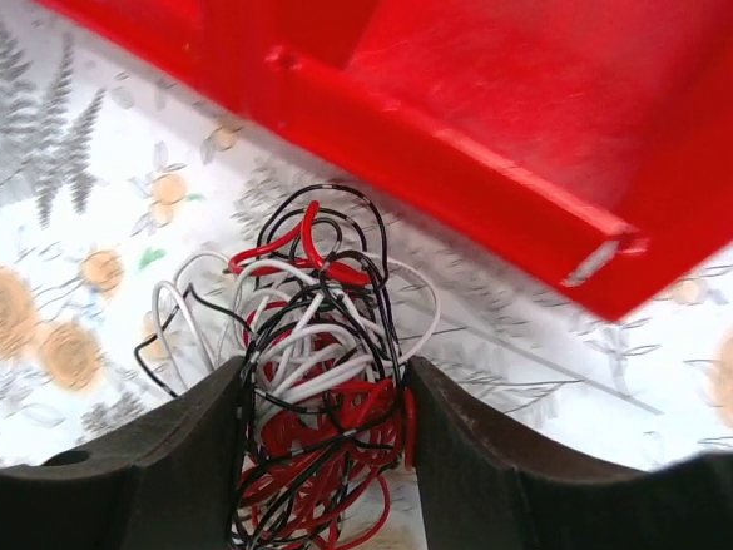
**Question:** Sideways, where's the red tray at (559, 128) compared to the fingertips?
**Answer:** Right: 0.071 m

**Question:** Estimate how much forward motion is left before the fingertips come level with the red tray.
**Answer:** 0.058 m

